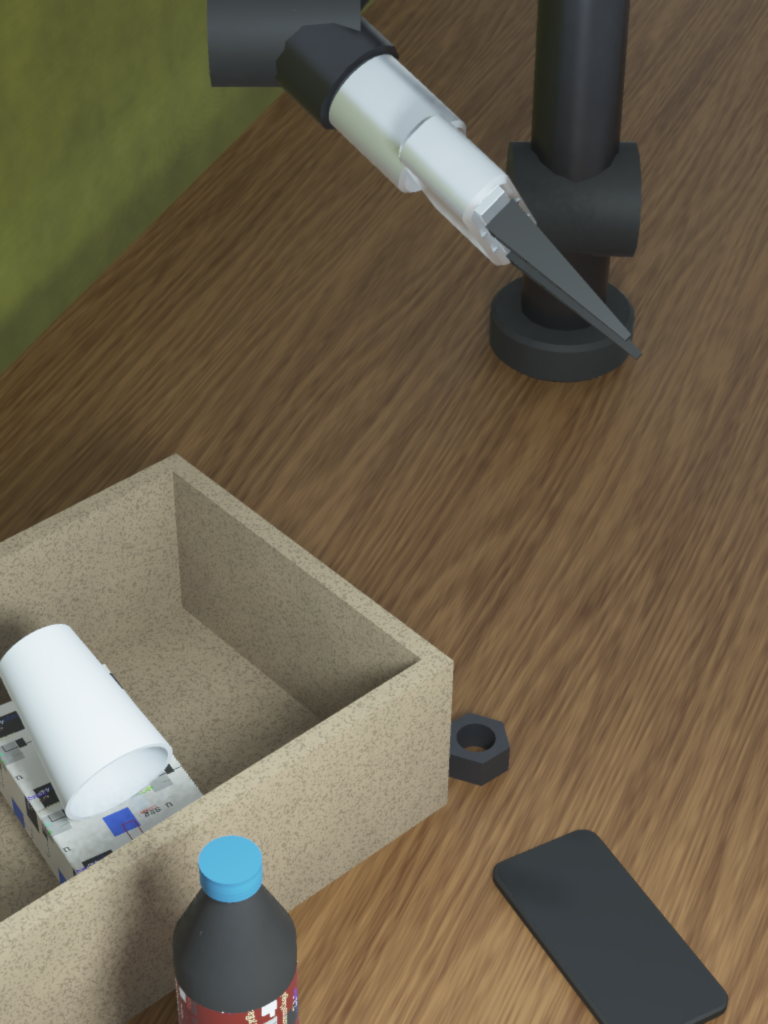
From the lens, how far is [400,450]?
1523 mm

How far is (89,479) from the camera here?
149.1 cm

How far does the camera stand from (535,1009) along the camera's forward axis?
1131 millimetres

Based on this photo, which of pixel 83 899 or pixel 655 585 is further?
pixel 655 585

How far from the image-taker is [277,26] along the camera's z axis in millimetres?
1255

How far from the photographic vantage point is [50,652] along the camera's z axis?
1166 mm

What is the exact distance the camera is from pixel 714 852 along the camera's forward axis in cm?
122.1

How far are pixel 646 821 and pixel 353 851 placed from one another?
182 mm

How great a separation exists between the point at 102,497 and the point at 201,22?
828 mm

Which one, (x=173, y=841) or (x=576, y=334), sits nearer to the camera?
(x=173, y=841)

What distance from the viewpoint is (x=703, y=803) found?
1.25 m

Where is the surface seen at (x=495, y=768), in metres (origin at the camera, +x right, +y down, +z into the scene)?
(0.069, 0.158, 1.260)

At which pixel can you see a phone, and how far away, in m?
(607, 934), 1.162 m

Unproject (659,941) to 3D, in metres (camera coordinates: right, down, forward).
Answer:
(0.156, 0.244, 1.158)

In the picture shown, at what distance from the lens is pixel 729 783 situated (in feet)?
4.15

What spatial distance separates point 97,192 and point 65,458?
0.44 metres

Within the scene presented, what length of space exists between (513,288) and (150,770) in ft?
1.98

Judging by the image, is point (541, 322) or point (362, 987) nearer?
point (362, 987)

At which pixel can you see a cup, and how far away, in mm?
(81, 723), 1140 mm
